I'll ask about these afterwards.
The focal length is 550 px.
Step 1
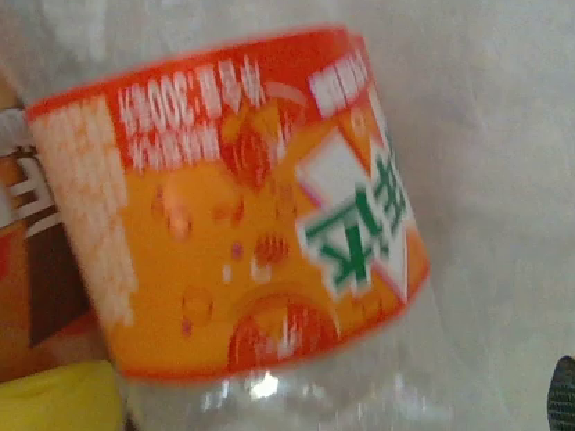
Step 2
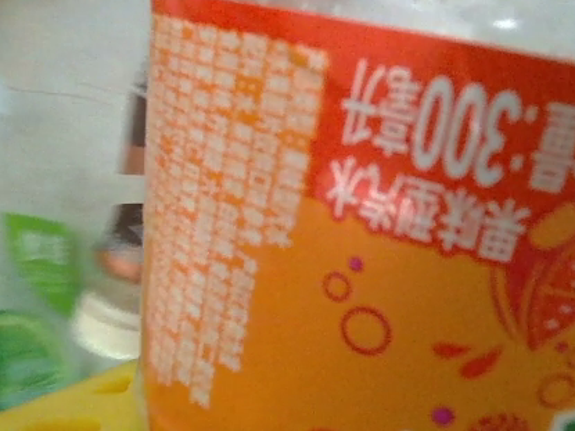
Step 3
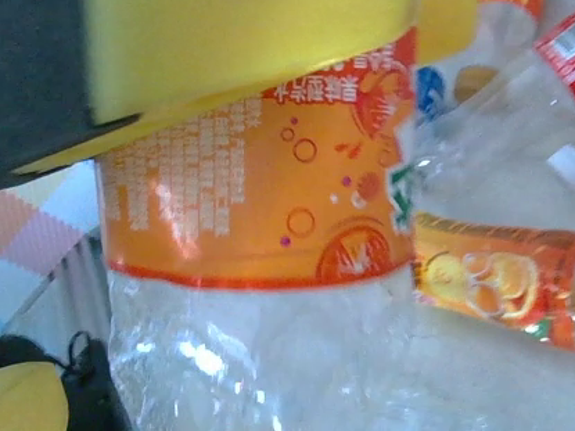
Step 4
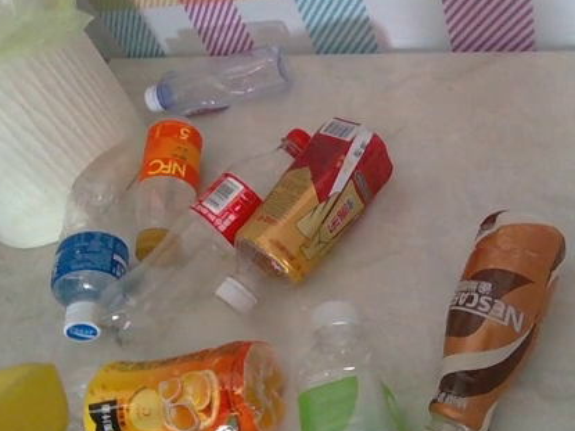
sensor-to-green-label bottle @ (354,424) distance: 312 mm.
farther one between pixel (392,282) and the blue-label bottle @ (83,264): The blue-label bottle @ (83,264).
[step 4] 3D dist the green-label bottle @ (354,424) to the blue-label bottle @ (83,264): 289 mm.
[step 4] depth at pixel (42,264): 609 mm.
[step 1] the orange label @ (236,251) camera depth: 67 mm.
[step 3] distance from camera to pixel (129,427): 517 mm.
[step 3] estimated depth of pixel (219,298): 85 mm.
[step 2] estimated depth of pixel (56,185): 248 mm.
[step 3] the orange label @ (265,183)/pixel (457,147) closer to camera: The orange label @ (265,183).
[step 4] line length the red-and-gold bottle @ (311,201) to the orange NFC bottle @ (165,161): 183 mm.
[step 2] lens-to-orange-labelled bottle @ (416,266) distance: 47 mm.
